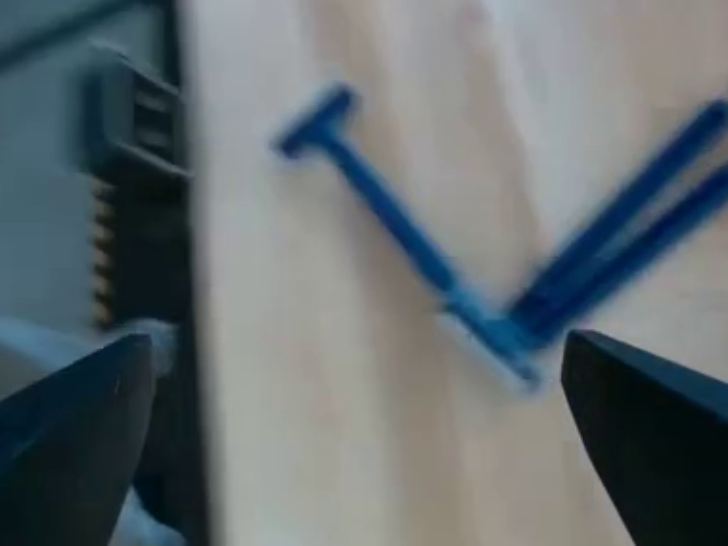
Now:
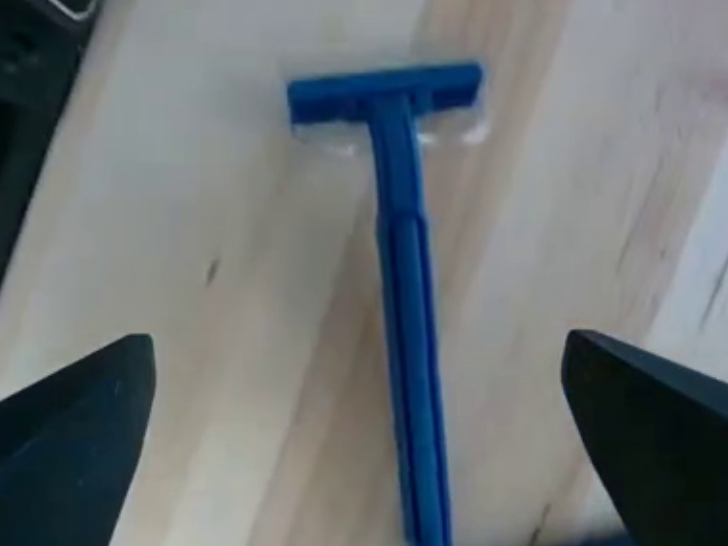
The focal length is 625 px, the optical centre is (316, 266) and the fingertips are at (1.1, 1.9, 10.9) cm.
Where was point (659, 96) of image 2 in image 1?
[450, 32]
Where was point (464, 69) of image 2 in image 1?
[337, 88]
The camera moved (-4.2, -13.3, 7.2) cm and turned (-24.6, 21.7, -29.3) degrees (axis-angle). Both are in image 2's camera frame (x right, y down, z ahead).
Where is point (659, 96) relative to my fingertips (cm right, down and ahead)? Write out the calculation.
Same point in image 1: (450, 32)
Lens distortion: small
With the camera's turn undone = (450, 32) rotated by (24.6, -21.7, 29.3) degrees = (419, -256)
Parallax in y = -256 − 96 = -352 px
Pixels from centre = -256 − 266 = -522 px
Depth = (focal length × move down − pixels from centre × move ahead) ÷ parallax = (625 × (-13.3) − (-522) × 7.2) ÷ (-352) = (-8312.5 − (-3758.4)) ÷ (-352) = -4554.1 ÷ (-352) = 12.9 cm
Right of the camera = (x − centre x) × depth ÷ focal length = (659 − 316) × 12.9 ÷ 625 = 7.1 cm
Down from the camera = (y − centre y) × depth ÷ focal length = (96 − 266) × 12.9 ÷ 625 = -3.5 cm
From the fingertips = (right, down, depth) − fingertips = (7.1, -3.5, 12.9) − (1.1, 1.9, 10.9) = (6.0, -5.4, 2.0) cm
Between the fingers? no
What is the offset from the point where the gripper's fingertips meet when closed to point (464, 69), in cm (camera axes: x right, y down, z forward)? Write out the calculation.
Same point in image 1: (337, 88)
Lens distortion: small
With the camera's turn undone = (337, 88) rotated by (24.6, -21.7, 29.3) degrees = (270, -292)
Parallax in y = -292 − 69 = -361 px
Pixels from centre = -292 − 266 = -558 px
Depth = (focal length × move down − pixels from centre × move ahead) ÷ parallax = (625 × (-13.3) − (-558) × 7.2) ÷ (-361) = (-8312.5 − (-4017.6)) ÷ (-361) = -4294.9 ÷ (-361) = 11.9 cm
Right of the camera = (x − centre x) × depth ÷ focal length = (464 − 316) × 11.9 ÷ 625 = 2.8 cm
Down from the camera = (y − centre y) × depth ÷ focal length = (69 − 266) × 11.9 ÷ 625 = -3.8 cm
From the fingertips = (right, down, depth) − fingertips = (2.8, -3.8, 11.9) − (1.1, 1.9, 10.9) = (1.7, -5.7, 1.0) cm
Between the fingers? no
